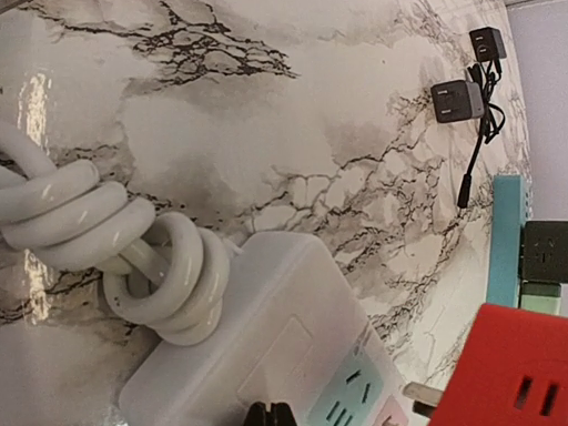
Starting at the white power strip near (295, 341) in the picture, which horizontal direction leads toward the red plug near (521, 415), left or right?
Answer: Right.
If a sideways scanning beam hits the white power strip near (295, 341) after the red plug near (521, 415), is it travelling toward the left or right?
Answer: Left.
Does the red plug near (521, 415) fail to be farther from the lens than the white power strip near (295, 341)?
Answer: Yes.
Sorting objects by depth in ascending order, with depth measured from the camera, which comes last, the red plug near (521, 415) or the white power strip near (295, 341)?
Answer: The white power strip.
